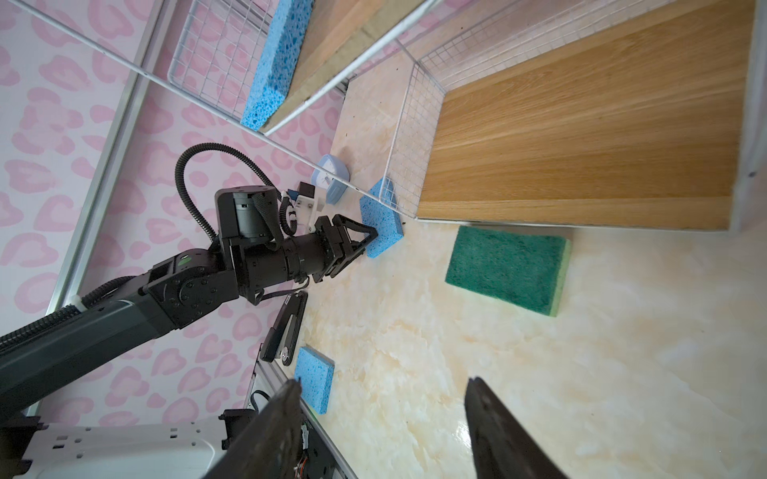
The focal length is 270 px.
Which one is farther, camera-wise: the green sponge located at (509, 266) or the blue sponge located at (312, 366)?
the blue sponge

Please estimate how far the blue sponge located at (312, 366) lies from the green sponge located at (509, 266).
0.405 metres

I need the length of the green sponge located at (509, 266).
0.115 metres

